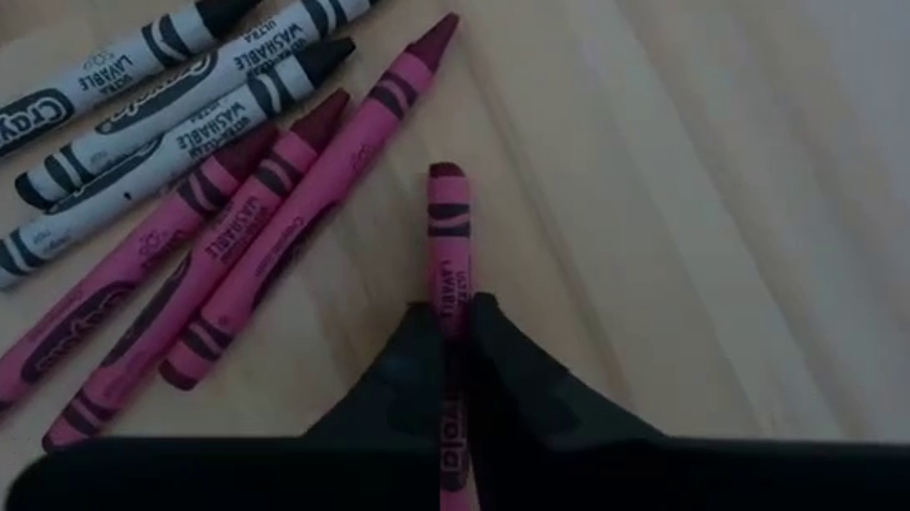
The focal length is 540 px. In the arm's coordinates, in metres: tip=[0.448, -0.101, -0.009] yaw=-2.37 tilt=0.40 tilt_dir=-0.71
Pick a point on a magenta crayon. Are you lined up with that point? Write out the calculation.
Magenta crayon: at (374, 123)
Going straight down, the gripper lands at: (446, 325)
Offset right in the picture ≈ -0.015 m
Offset up in the picture ≈ 0.039 m
Picture right, in the arm's axes = (cos(yaw), sin(yaw)) = (cos(-2.37), sin(-2.37)) = (-0.717, -0.697)
Picture up, in the arm's axes = (-sin(yaw), cos(yaw)) = (0.697, -0.717)
Move = offset right × picture right + offset up × picture up = -0.015 × (-0.717, -0.697) + 0.039 × (0.697, -0.717) = (0.038, -0.018) m
New position = tip + move = (0.448, -0.101) + (0.038, -0.018) = (0.486, -0.119) m
Length of the move = √(0.038² + (-0.018)²) = 0.042 m
Lined up (within 0.02 m)? 0.042 ≥ 0.02, so no
